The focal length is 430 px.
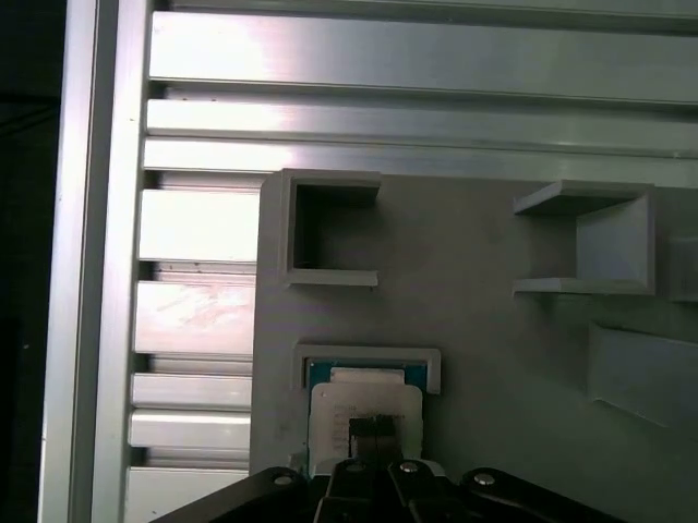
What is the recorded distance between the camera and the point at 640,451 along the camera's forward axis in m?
0.183

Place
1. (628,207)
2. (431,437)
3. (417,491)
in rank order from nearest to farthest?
(417,491) < (628,207) < (431,437)

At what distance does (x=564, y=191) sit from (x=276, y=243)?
0.364ft

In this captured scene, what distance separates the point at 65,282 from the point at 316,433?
0.126m

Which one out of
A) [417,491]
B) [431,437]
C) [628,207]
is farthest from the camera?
[431,437]

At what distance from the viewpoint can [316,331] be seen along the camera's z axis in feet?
0.593

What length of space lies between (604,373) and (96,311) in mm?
216

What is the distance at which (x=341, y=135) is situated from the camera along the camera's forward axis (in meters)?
0.192

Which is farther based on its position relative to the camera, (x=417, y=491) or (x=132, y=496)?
(x=132, y=496)

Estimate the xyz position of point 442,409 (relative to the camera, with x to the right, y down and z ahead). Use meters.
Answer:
(0.040, 0.060, 0.181)

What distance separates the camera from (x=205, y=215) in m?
0.190

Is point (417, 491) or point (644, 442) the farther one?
point (644, 442)

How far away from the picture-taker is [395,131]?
192 millimetres

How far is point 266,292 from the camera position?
0.596 feet

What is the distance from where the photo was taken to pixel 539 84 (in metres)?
0.193

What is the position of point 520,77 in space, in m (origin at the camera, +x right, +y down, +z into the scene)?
(0.078, -0.085, 0.193)

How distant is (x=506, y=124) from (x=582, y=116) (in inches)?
1.39

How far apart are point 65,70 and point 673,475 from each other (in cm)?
31.7

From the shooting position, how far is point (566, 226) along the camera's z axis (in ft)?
0.605

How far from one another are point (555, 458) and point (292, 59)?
20.7cm

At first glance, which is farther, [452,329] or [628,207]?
[452,329]

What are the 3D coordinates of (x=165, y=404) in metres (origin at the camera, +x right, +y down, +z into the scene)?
(-0.079, 0.060, 0.187)

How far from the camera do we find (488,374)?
182 mm
